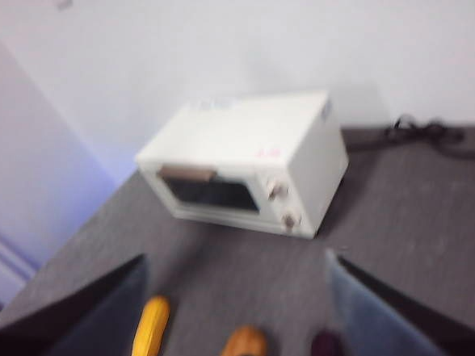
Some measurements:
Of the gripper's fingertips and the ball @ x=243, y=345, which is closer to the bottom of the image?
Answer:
the ball @ x=243, y=345
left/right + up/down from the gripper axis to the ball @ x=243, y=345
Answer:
0.4 centimetres to the right and 32.0 centimetres down
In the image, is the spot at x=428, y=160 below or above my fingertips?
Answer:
above
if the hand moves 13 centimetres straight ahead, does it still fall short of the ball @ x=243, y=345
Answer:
yes
